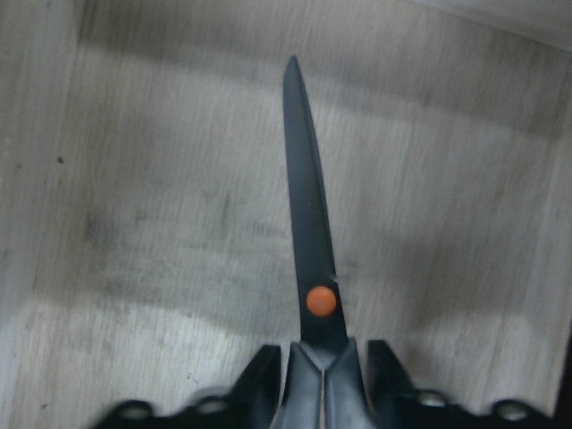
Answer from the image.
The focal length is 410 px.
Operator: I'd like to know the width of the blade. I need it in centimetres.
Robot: 1.2 cm
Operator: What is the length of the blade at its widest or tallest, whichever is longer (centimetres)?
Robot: 10.3 cm
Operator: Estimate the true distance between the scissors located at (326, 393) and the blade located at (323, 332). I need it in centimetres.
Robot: 1.9 cm
